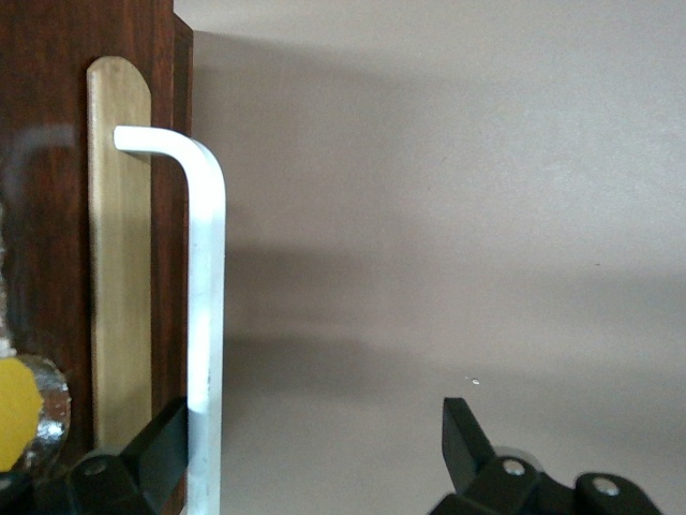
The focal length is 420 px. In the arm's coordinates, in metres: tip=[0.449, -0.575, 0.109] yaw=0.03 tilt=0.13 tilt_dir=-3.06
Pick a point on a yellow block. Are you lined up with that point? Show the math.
Yellow block: pixel (16, 413)
Spot straight below the gripper: (354, 336)
Gap right in the picture ≈ -0.075 m
Gap up in the picture ≈ 0.026 m (as if seen from straight overhead; perspective puts the point's pixel below the landing spot)
Picture right, in the arm's axes = (cos(yaw), sin(yaw)) = (cos(0.03), sin(0.03)) = (1.000, 0.030)
Picture up, in the arm's axes = (-sin(yaw), cos(yaw)) = (-0.030, 1.000)
Move = gap right · picture right + gap up · picture up = -0.075 · (1.000, 0.030) + 0.026 · (-0.030, 1.000) = (-0.076, 0.024) m
Goal = tip + move = (0.449, -0.575) + (-0.076, 0.024) = (0.373, -0.551) m
Distance to move = √((-0.076)² + 0.024²) = 0.080 m
Lined up (within 0.02 m)? 0.080 ≥ 0.02, so no
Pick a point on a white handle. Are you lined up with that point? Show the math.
White handle: pixel (206, 299)
Spot straight below the gripper: (354, 336)
Gap right in the picture ≈ -0.028 m
Gap up in the picture ≈ 0.054 m
Picture right, in the arm's axes = (cos(yaw), sin(yaw)) = (cos(0.03), sin(0.03)) = (1.000, 0.030)
Picture up, in the arm's axes = (-sin(yaw), cos(yaw)) = (-0.030, 1.000)
Move = gap right · picture right + gap up · picture up = -0.028 · (1.000, 0.030) + 0.054 · (-0.030, 1.000) = (-0.030, 0.053) m
Goal = tip + move = (0.449, -0.575) + (-0.030, 0.053) = (0.419, -0.522) m
Distance to move = √((-0.030)² + 0.053²) = 0.061 m
Lined up (within 0.02 m)? 0.061 ≥ 0.02, so no
